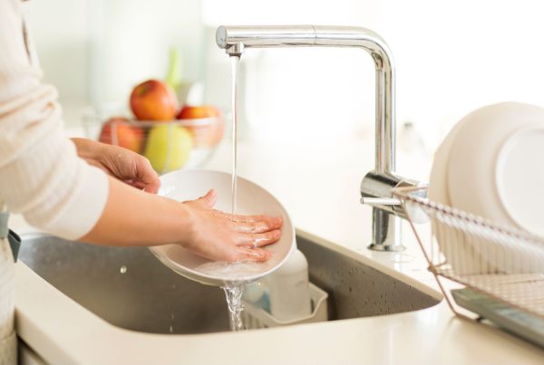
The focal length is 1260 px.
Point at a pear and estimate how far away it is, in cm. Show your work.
Position in the image: (168, 147)
Edge pixels: (154, 168), (180, 126)
Apparent size = √((180 - 154)² + (168 - 126)²) = 49 px
Actual size ≈ 8.9 cm
Distance from the camera = focal length × actual size / apparent size = 1260 × 8.9 / 49 = 228.9 cm
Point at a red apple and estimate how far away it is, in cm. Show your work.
Position in the image: (153, 101)
Edge pixels: (131, 95), (177, 107)
Apparent size = √((177 - 131)² + (107 - 95)²) = 48 px
Actual size ≈ 8.7 cm
Distance from the camera = focal length × actual size / apparent size = 1260 × 8.7 / 48 = 228.4 cm
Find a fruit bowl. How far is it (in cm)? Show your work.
Position in the image: (158, 137)
Edge pixels: (83, 126), (216, 146)
Apparent size = √((216 - 83)² + (146 - 126)²) = 134 px
Actual size ≈ 24.1 cm
Distance from the camera = focal length × actual size / apparent size = 1260 × 24.1 / 134 = 226.6 cm
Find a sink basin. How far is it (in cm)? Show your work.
Position in the image: (197, 303)
Edge pixels: (19, 256), (436, 300)
Apparent size = √((436 - 19)² + (300 - 256)²) = 419 px
Actual size ≈ 60.9 cm
Distance from the camera = focal length × actual size / apparent size = 1260 × 60.9 / 419 = 183.1 cm
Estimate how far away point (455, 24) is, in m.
2.61
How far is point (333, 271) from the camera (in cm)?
176.0
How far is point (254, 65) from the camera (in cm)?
274.8
